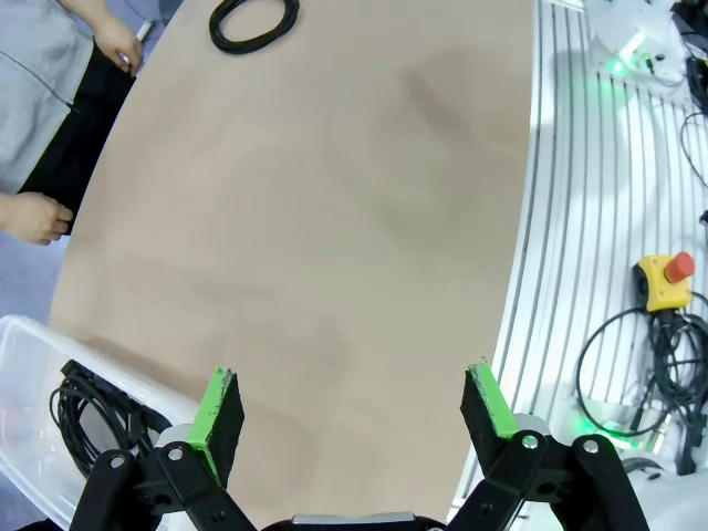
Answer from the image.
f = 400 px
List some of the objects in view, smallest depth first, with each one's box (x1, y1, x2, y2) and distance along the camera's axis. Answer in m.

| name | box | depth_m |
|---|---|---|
| black coiled cable | [50, 361, 170, 478] | 0.367 |
| clear plastic bin | [0, 316, 198, 530] | 0.383 |
| black coiled cable | [575, 308, 708, 475] | 0.462 |
| black coiled cable | [209, 0, 300, 54] | 0.507 |

